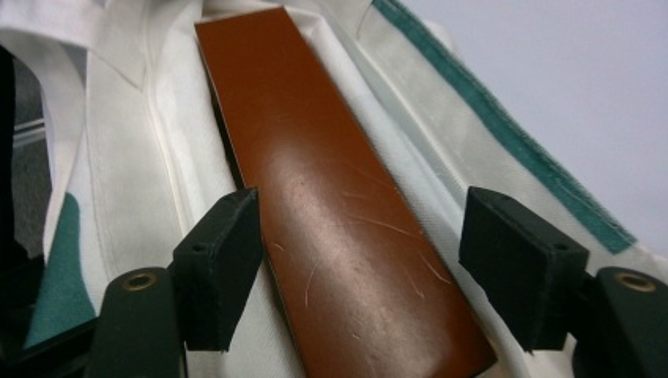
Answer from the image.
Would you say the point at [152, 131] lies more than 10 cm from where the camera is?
yes
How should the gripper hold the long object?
Gently, by its long sides
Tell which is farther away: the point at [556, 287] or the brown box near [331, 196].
the brown box near [331, 196]
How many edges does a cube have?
A cube has 12 edges.
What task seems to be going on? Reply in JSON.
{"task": "gripping or placing a long object on a white and green garment"}
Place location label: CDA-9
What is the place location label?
CDA-9
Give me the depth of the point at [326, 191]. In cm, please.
12.3 cm
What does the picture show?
Two black gripper fingers are on either side of a long, glossy brown object with light scratches, lying on white fabric with green parts.
